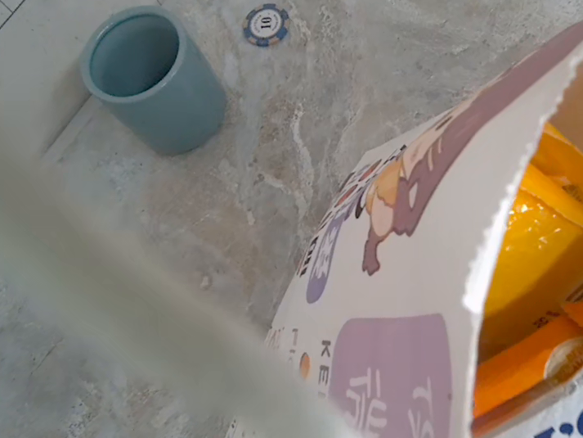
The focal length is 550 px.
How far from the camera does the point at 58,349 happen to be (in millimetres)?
446

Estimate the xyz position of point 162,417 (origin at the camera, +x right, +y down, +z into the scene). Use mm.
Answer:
(-81, 125, 402)

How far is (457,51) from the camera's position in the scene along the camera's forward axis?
0.434 metres

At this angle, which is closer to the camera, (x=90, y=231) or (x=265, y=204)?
(x=265, y=204)

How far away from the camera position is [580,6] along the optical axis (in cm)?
41.5

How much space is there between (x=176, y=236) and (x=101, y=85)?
0.375 ft

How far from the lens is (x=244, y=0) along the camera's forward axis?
518 millimetres

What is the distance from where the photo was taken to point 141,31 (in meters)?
0.452

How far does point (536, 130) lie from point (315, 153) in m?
0.357

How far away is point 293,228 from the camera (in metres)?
0.422

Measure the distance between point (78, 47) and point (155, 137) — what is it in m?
0.135

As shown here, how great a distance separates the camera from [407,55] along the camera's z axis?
448mm

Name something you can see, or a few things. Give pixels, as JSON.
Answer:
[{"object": "tall white paper carrier bag", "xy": [386, 372]}]

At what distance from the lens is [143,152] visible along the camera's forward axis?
1.602ft

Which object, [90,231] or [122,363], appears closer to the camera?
[122,363]

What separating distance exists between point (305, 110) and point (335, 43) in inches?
2.54

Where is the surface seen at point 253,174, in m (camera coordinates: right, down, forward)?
(-0.024, -0.032, 0.449)
